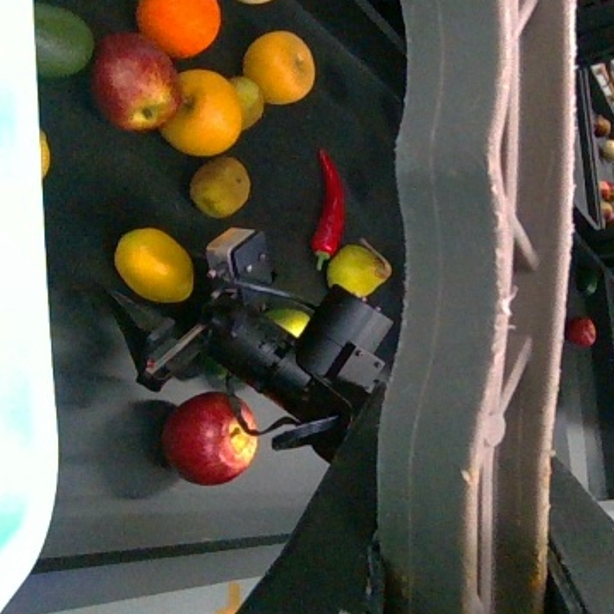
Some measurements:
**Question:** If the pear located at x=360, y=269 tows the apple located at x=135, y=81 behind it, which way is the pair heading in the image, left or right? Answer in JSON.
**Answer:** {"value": "right"}

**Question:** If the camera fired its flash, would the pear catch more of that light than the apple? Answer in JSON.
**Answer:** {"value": "no"}

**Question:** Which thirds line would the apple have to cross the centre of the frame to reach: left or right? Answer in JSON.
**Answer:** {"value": "right"}

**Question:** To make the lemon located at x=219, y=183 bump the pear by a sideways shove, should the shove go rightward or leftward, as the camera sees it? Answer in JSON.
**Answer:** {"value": "rightward"}

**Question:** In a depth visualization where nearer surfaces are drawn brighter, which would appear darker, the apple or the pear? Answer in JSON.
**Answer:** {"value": "the pear"}

